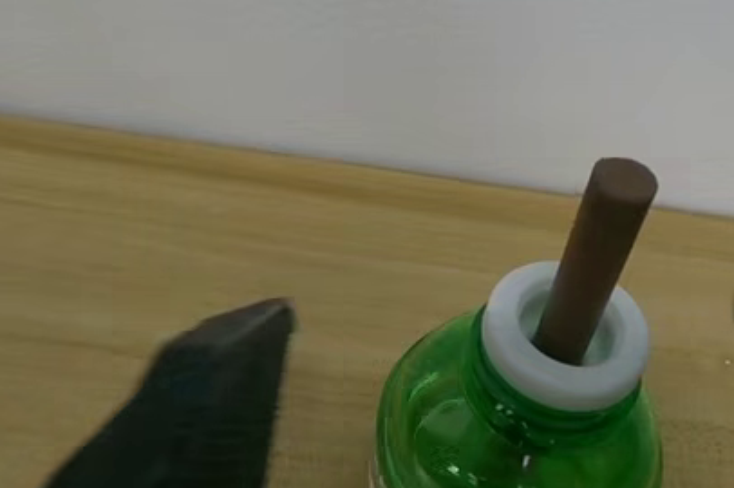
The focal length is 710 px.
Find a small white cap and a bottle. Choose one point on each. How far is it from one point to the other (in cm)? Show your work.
Small white cap: pixel (597, 384), depth: about 8.3 cm
Bottle: pixel (517, 461), depth: about 8.9 cm
Offset in the image plane: about 1.4 cm
Depth offset = 8.9 - 8.3 = 0.6 cm
Total distance = sqrt(offset in the image plane^2 + depth offset^2) = sqrt(1.4^2 + 0.6^2) = 1.5 cm
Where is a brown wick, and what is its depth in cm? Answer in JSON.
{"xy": [622, 185], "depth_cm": 7.6}
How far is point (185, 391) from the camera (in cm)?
7.1
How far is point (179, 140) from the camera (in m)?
0.18
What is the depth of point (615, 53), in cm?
16.6
